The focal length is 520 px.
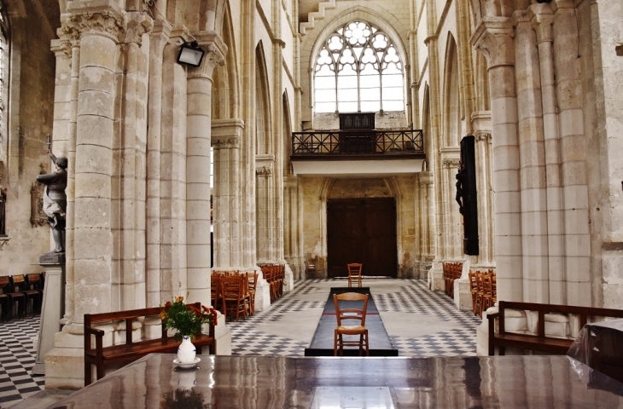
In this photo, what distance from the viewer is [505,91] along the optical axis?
6.84m

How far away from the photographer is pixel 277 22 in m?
18.5

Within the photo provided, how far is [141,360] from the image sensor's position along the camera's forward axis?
3.60m

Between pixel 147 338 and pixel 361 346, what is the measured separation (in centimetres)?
260

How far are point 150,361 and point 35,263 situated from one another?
11825mm

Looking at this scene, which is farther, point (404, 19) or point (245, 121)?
point (404, 19)

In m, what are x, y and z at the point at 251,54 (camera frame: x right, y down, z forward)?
(-1.60, -3.98, 13.92)

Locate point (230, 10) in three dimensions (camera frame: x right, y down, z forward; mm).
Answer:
(-1937, -4662, 12578)

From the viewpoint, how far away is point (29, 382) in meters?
6.32

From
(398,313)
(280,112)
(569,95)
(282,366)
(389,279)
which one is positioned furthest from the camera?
(389,279)

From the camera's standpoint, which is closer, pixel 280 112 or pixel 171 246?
pixel 171 246

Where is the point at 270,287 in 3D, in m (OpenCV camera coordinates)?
(-1.16, 2.33, 14.66)

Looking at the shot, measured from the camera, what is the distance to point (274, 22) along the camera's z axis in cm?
1845

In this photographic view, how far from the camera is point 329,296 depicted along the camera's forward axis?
48.9 ft

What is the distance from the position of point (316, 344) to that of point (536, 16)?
505 cm

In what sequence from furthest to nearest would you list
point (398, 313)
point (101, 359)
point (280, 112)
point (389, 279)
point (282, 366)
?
point (389, 279) → point (280, 112) → point (398, 313) → point (101, 359) → point (282, 366)

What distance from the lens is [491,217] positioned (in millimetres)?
11852

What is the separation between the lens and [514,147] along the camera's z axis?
6.73 m

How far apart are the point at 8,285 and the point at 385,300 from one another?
9.66 metres

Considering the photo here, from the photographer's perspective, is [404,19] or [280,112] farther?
[404,19]

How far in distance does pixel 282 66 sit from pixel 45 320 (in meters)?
15.5

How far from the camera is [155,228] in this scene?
6422 millimetres

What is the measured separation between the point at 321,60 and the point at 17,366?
21547mm
